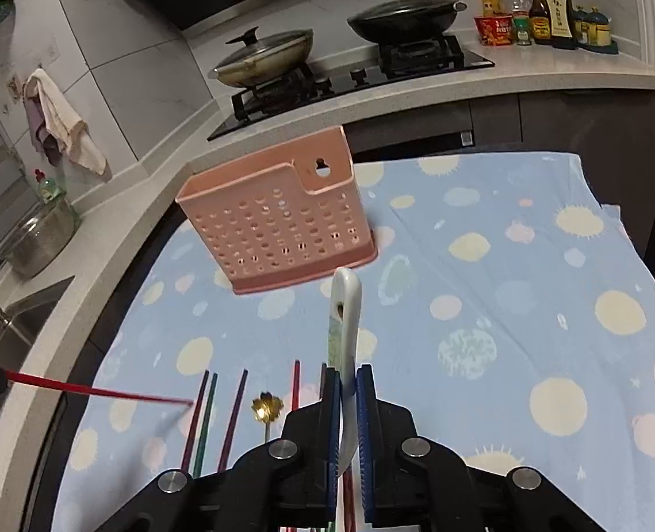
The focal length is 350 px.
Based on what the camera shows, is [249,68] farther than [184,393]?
Yes

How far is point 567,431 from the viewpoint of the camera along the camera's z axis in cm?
19.5

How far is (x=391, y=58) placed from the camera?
0.866m

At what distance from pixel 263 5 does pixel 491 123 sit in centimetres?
90.6

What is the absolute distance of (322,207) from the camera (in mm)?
356

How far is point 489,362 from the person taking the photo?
0.262 metres

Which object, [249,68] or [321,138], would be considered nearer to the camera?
[321,138]

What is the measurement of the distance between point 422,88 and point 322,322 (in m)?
0.565

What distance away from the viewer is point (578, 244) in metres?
0.315

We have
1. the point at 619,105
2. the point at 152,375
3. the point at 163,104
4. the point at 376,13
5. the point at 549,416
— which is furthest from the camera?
the point at 163,104

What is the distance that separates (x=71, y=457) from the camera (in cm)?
32.0

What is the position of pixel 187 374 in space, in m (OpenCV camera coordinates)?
(-0.157, 0.117, 0.363)

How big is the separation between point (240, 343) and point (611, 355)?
36.4 cm

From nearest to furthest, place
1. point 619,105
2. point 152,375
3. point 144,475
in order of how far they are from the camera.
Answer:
1. point 144,475
2. point 152,375
3. point 619,105

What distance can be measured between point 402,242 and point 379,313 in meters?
0.106

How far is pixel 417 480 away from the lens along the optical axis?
6.8 centimetres

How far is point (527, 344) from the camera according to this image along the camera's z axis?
0.851 ft

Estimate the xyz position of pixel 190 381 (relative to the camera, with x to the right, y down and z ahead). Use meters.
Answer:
(-0.151, 0.122, 0.352)

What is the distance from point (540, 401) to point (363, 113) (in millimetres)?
658

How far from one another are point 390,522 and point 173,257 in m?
0.578

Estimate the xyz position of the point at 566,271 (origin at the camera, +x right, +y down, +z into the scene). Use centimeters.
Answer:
(23.7, 0.1, 29.7)

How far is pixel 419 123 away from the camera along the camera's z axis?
726 mm

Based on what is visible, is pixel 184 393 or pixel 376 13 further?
pixel 376 13
